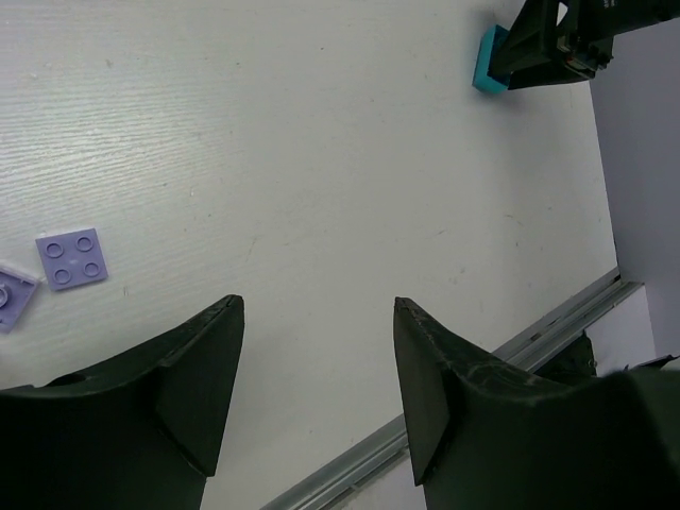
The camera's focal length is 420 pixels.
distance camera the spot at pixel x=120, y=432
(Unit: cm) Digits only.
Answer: 6
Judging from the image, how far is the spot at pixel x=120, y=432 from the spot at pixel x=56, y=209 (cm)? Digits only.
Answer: 25
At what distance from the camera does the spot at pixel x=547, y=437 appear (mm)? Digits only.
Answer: 48
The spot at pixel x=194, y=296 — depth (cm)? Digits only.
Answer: 31
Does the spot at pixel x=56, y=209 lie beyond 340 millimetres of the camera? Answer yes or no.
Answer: no
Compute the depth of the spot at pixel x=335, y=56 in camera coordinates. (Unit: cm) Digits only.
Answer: 36
